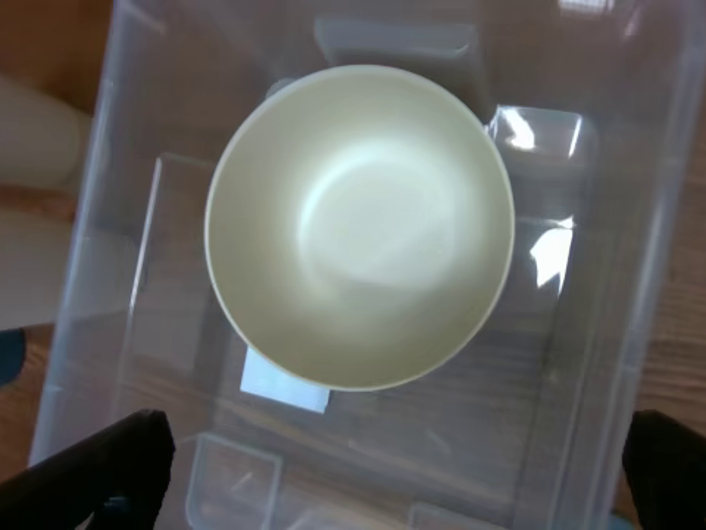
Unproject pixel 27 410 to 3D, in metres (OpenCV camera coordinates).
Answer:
(-0.287, 0.128, 0.444)

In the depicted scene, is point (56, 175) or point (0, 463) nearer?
point (56, 175)

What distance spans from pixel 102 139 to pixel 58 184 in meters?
0.21

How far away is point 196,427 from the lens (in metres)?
0.38

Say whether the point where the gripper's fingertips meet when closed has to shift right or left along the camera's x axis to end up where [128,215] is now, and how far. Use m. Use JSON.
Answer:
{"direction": "left", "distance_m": 0.132}

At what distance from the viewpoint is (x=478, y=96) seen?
0.29 m

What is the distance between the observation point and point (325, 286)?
0.32 m

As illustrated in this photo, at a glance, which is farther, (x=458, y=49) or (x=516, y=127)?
(x=516, y=127)

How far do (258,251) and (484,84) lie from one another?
16.9 centimetres

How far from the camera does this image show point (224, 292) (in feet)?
0.89

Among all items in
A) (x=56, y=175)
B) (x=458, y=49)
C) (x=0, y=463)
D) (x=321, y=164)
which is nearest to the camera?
(x=458, y=49)

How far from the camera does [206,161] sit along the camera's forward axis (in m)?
0.32

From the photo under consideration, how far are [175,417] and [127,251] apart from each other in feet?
0.45

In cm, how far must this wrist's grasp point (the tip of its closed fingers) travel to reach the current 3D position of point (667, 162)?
15.2

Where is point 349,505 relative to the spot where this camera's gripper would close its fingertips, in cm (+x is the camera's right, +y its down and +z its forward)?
(-1.0, 13.9, 25.1)

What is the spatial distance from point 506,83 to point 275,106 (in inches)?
5.38

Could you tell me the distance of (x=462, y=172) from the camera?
0.26 meters

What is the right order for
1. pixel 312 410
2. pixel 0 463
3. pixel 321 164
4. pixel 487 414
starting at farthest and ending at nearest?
pixel 0 463 → pixel 312 410 → pixel 487 414 → pixel 321 164

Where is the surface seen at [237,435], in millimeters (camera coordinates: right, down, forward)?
(-88, 131, 376)

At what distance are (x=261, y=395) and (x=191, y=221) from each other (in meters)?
0.14

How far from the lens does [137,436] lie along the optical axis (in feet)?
0.29

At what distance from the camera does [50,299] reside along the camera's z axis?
1.136 ft

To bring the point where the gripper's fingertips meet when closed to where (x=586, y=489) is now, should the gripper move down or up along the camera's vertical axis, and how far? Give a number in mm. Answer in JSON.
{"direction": "down", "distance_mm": 55}

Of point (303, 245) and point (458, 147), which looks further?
point (303, 245)

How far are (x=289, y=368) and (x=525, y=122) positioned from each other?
0.22 m

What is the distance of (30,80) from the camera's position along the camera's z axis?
0.45 meters

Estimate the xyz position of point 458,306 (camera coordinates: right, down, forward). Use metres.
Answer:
(0.060, 0.024, 0.267)
